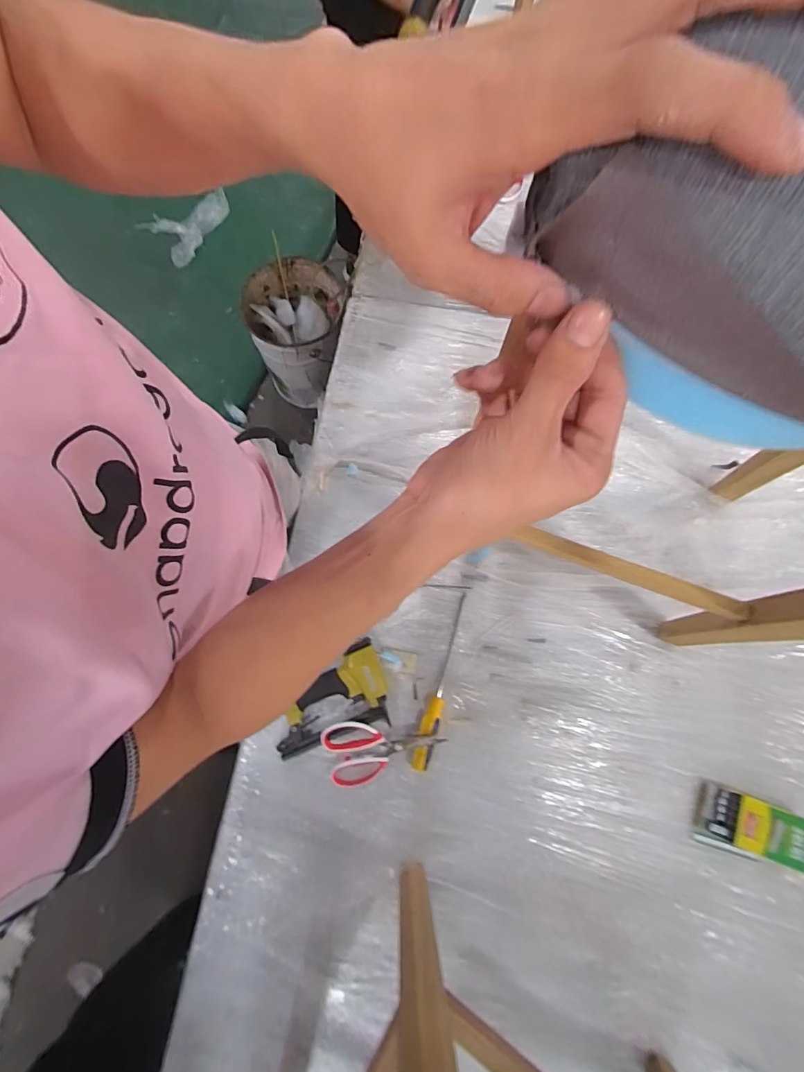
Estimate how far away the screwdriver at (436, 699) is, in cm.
71.6
